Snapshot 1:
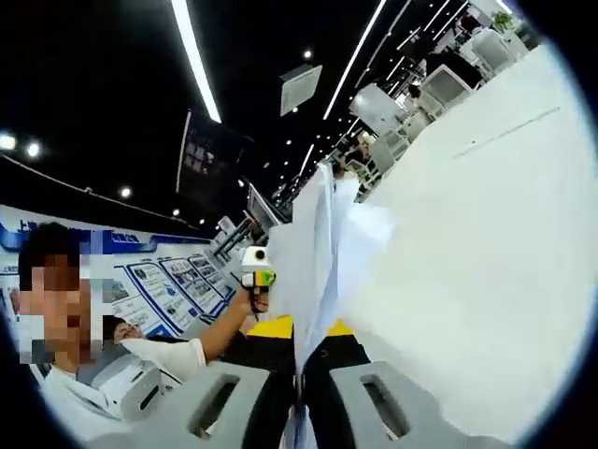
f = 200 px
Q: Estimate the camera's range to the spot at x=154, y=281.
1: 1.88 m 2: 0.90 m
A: 1
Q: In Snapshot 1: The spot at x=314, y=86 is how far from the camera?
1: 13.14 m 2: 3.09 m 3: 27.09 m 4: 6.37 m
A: 2
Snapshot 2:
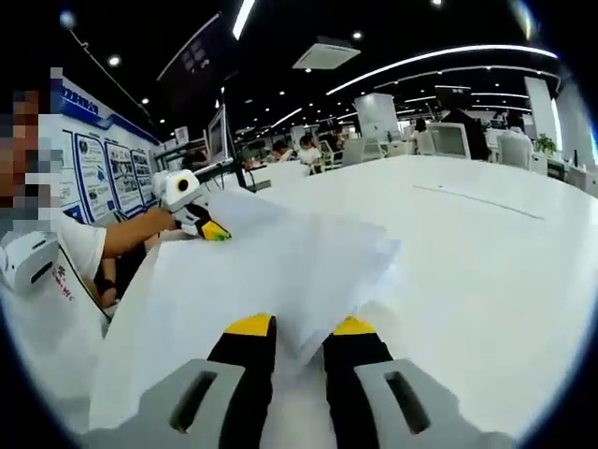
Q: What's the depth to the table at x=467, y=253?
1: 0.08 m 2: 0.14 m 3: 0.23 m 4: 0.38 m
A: 2
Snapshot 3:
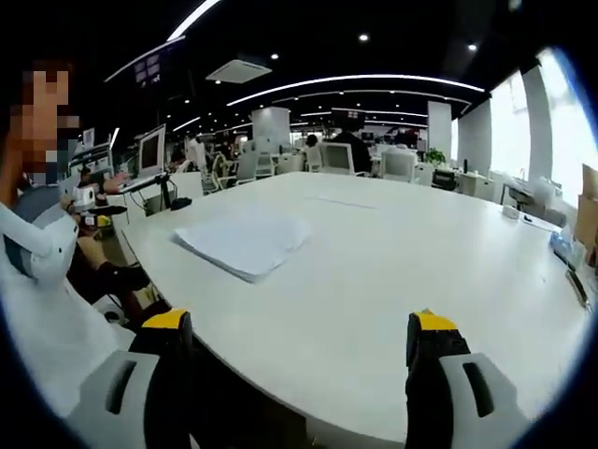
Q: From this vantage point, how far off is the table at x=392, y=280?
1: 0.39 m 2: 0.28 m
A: 2
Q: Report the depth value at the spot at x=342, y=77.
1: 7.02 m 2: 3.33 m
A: 2
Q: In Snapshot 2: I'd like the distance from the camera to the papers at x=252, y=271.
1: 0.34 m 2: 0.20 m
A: 2
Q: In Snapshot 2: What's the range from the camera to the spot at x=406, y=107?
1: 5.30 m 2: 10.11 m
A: 1
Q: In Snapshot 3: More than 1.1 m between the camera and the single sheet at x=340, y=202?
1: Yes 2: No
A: 2
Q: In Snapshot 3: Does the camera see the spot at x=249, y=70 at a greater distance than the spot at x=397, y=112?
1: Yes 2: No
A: 2
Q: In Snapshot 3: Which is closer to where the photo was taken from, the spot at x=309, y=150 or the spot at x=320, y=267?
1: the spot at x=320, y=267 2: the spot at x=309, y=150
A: 1
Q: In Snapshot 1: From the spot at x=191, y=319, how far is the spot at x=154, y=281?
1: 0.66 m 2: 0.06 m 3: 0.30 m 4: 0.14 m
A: 1
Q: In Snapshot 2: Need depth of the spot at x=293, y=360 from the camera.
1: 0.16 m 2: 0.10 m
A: 2
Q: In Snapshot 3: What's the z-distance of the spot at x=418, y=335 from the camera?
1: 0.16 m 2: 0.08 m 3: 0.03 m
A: 2
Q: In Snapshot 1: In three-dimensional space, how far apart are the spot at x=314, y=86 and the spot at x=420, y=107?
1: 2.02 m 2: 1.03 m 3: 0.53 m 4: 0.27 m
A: 1
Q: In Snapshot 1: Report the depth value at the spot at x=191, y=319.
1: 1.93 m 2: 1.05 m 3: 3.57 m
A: 1
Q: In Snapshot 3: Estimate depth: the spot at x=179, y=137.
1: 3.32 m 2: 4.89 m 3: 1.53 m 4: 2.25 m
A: 2
